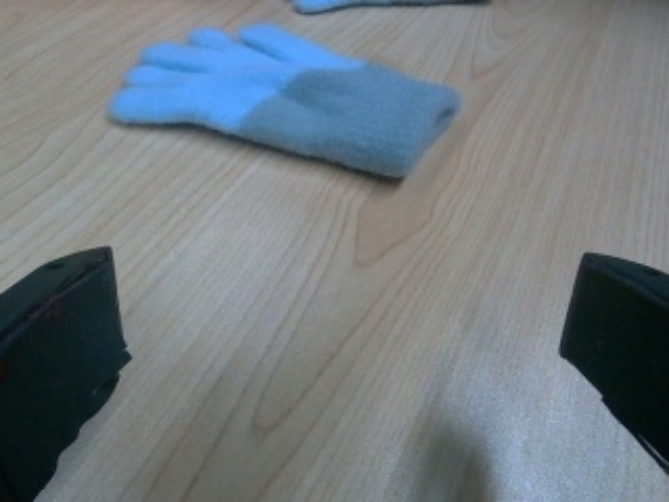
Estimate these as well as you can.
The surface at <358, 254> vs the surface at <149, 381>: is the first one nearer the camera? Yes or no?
no
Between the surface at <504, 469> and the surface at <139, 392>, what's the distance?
9.1 cm
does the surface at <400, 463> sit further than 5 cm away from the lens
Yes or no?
yes
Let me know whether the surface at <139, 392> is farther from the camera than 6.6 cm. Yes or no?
yes
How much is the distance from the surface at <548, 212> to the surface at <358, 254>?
7.3 cm
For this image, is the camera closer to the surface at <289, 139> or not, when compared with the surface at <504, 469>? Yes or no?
no
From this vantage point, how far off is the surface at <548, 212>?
16.8 cm
